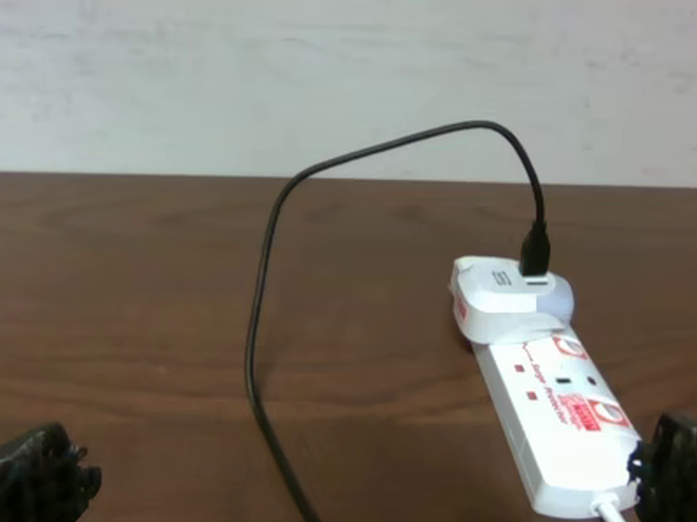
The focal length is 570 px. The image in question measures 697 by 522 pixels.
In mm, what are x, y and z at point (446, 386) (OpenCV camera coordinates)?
(60, 77, 345)

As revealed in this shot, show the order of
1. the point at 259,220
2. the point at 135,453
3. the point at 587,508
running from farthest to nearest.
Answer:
the point at 259,220
the point at 135,453
the point at 587,508

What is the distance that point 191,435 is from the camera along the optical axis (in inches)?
12.07

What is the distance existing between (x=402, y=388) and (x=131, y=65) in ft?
1.362

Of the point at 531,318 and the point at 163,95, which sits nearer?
the point at 531,318

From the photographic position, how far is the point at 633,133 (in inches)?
24.07

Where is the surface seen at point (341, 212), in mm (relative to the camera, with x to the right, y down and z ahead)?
(-7, -47, 544)

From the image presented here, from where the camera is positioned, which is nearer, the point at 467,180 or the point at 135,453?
the point at 135,453

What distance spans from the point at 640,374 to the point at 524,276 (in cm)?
10.5

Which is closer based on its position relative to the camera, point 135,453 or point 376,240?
point 135,453

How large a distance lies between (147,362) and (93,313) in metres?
0.072

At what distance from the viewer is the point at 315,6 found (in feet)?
1.744

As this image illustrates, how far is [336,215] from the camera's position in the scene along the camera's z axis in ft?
1.761

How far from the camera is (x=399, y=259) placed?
1.553ft

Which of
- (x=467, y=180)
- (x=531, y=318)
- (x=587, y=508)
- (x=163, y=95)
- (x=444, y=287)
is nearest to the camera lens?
(x=587, y=508)

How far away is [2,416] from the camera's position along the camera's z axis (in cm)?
31.4

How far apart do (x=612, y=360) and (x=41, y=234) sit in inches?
18.29

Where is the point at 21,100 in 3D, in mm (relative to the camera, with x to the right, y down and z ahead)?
(-324, -159, 560)

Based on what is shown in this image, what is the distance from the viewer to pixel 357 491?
0.916 feet

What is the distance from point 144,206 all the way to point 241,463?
0.325m

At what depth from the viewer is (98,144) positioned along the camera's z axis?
58.5 centimetres

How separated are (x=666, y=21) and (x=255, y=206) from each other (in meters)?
0.441

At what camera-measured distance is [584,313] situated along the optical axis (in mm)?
423
